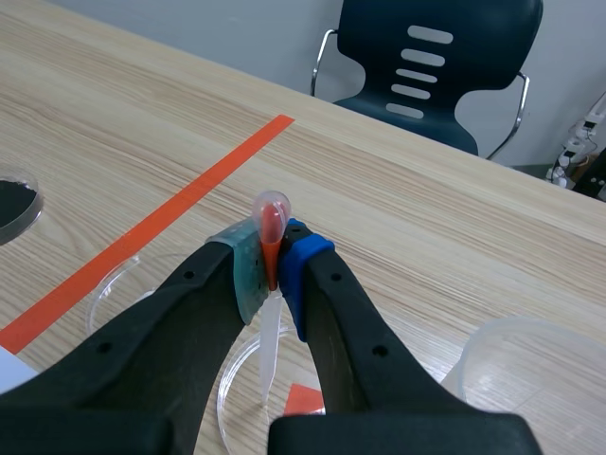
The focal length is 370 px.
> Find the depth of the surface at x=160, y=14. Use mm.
943
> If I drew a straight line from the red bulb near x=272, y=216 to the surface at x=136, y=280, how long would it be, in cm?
18.8
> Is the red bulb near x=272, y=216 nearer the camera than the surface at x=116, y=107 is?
Yes.
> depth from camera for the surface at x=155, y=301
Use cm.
7.5
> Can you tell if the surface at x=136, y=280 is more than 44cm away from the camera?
No.
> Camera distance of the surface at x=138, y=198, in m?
0.303
